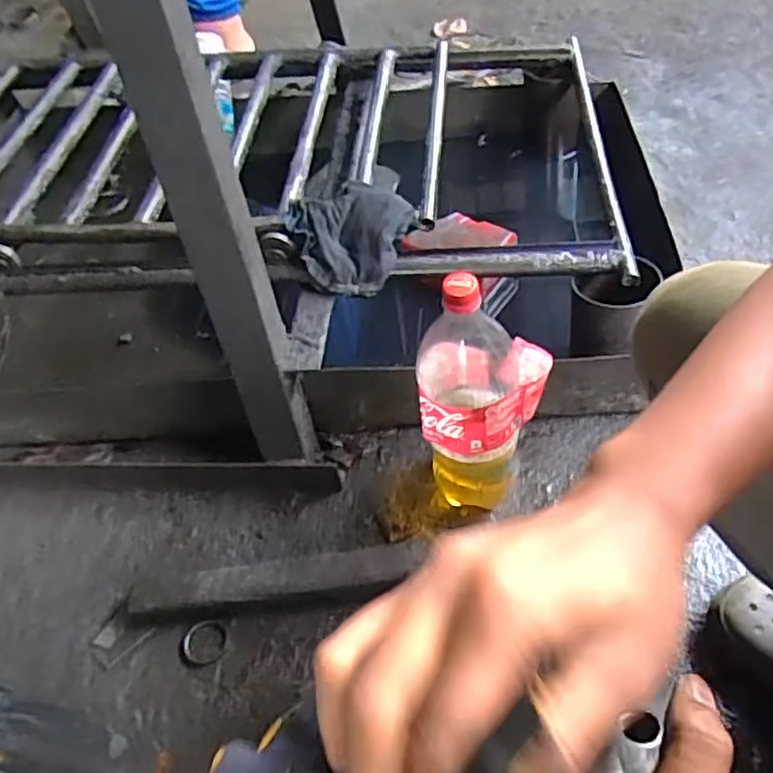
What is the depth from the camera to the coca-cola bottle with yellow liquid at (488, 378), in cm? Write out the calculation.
Opposite edges: (451, 273), (490, 510)
True span across the line of sight ≈ 23.6 cm
Span in pixels = sqrt((490 - 451)^2 + (510 - 273)^2) = 240 px
Focal length ≈ 690 px
Distance = focal length * true span / span in pixels = 690 * 23.6 / 240 = 67.9 cm
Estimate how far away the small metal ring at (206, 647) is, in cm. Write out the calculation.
Opposite edges: (179, 644), (228, 643)
True span across the line of sight ≈ 5.0 cm
Span in pixels = sqrt((228 - 179)^2 + (644 - 643)^2) = 49 px
Distance = focal length * true span / span in pixels = 690 * 5.0 / 49 = 70.4 cm
